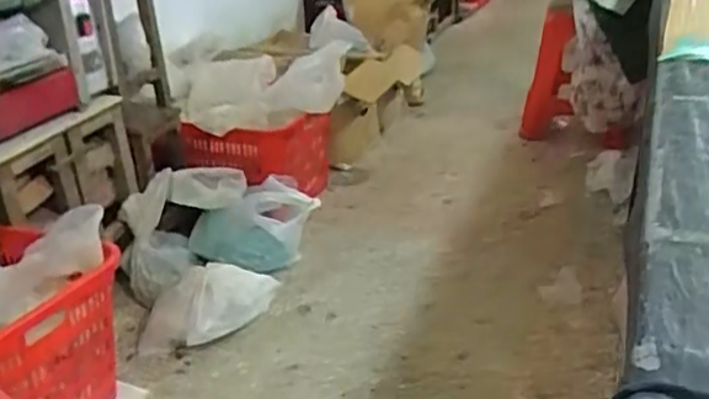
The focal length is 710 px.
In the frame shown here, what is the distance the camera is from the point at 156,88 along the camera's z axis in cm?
206.8

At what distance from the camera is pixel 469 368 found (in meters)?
1.436

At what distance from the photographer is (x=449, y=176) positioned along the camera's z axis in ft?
7.246

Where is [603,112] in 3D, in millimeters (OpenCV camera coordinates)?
(846, -295, 2399)

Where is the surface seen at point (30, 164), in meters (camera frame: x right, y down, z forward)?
(-0.754, -0.082, 1.641)

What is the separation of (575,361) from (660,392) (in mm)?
1094

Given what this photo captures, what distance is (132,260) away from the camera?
1774 mm

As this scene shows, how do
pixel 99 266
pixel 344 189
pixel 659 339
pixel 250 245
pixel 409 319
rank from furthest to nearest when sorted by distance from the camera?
pixel 344 189
pixel 250 245
pixel 409 319
pixel 99 266
pixel 659 339

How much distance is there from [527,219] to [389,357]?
2.138 feet

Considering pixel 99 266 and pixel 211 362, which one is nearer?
pixel 99 266

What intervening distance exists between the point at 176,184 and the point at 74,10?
49.4 cm

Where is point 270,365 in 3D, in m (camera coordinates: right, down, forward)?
(-0.184, 0.360, 1.538)

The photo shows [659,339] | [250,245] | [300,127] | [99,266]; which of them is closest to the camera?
[659,339]

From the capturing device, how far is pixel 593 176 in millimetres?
2114

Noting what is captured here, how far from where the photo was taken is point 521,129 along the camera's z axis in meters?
2.304

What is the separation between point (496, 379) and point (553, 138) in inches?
39.80

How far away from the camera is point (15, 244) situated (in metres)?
1.408

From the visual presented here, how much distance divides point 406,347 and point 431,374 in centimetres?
9.2

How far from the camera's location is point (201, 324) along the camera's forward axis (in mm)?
1545

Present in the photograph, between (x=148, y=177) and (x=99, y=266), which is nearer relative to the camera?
(x=99, y=266)

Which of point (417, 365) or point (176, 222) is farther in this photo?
point (176, 222)

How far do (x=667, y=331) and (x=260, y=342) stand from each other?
1220mm

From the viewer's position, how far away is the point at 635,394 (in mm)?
429
